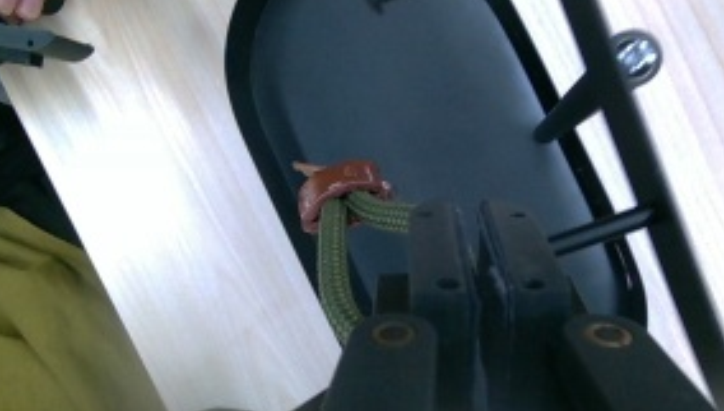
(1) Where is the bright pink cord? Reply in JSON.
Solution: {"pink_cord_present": false, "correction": "The cord is green, not pink; it is by the gripper, over the dark tray."}
(2) Which has the larger depth value, the surface at (24,228) or the surface at (427,231)?
Solution: The surface at (24,228).
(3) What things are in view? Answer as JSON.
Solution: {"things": ["dark tray", "green braided cord", "brown leather-like piece on the cord", "black gripper", "pale wood-grain table", "black bars", "yellow-green fabric", "part of a hand"]}
(4) How far off is the surface at (67,29) from whoever took this picture?
Solution: 14 inches.
(5) Compared with the surface at (131,294), is the tray located at (414,70) closer to the camera? Yes or no?
Solution: Yes.
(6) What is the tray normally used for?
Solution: A tray is normally used for holding or carrying things.
